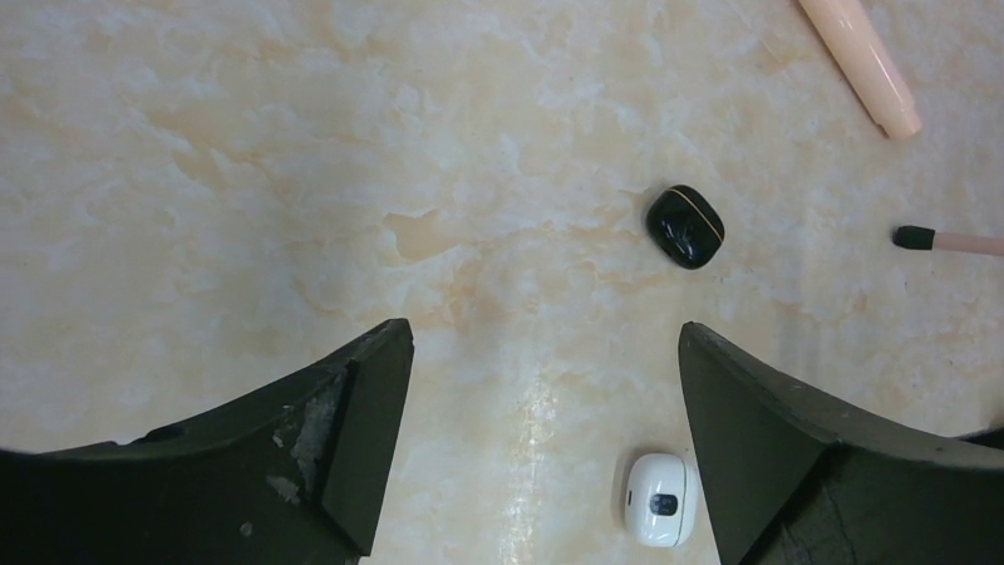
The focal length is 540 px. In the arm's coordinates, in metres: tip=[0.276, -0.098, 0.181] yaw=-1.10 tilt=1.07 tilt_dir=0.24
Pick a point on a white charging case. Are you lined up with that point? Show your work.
White charging case: pixel (663, 478)
Spot straight below the gripper: (426, 343)
Gap right in the picture ≈ 0.140 m
Gap up in the picture ≈ -0.080 m
Picture right, in the arm's axes = (cos(yaw), sin(yaw)) = (cos(-1.10), sin(-1.10)) = (0.454, -0.891)
Picture up, in the arm's axes = (-sin(yaw), cos(yaw)) = (0.891, 0.454)
Move = gap right * picture right + gap up * picture up = 0.140 * (0.454, -0.891) + (-0.080) * (0.891, 0.454) = (-0.008, -0.161) m
New position = tip + move = (0.276, -0.098) + (-0.008, -0.161) = (0.268, -0.259) m
Length of the move = sqrt((-0.008)^2 + (-0.161)^2) = 0.161 m
Lined up (within 0.02 m)? 0.161 >= 0.02, so no
